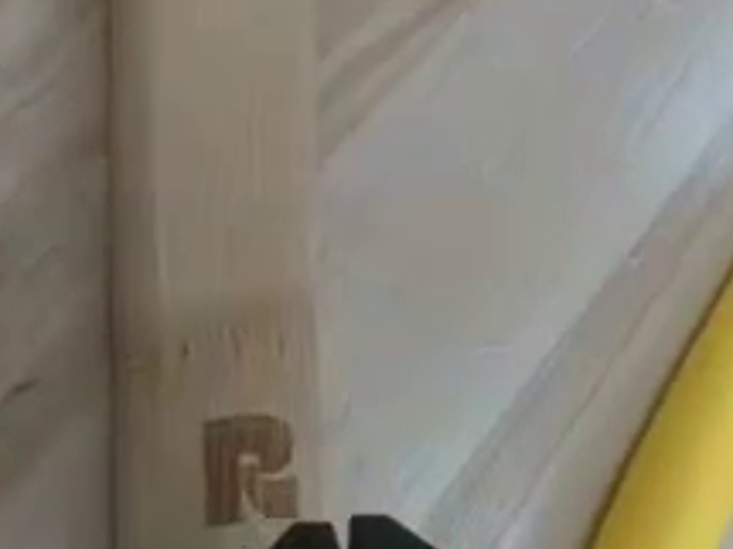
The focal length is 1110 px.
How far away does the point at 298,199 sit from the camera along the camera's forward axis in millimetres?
121

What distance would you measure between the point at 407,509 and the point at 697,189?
0.232 ft

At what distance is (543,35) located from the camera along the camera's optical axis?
15.2 centimetres

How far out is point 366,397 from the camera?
0.134 m

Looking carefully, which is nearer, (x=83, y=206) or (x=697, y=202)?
(x=83, y=206)

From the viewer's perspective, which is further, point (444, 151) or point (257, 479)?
point (444, 151)

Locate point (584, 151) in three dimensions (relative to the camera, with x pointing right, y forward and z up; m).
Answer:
(0.029, 0.158, 0.016)

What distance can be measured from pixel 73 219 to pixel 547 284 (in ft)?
0.228

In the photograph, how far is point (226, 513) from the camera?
0.367ft

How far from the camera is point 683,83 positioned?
171 millimetres

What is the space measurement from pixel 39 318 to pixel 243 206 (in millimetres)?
24

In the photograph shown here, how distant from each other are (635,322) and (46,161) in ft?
0.305

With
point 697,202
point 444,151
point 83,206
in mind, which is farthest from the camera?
point 697,202

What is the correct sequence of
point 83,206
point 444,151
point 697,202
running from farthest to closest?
point 697,202
point 444,151
point 83,206

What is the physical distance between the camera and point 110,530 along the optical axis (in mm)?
113

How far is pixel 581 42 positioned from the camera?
157 mm

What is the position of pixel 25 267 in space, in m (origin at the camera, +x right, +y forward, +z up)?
(-0.034, 0.107, 0.001)

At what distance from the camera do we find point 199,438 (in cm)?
11.2

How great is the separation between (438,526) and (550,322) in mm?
33

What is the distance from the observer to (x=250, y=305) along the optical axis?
11.6cm

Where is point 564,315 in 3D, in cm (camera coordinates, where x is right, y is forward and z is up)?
(2.7, 15.6, -0.6)

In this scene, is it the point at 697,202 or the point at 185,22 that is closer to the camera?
the point at 185,22
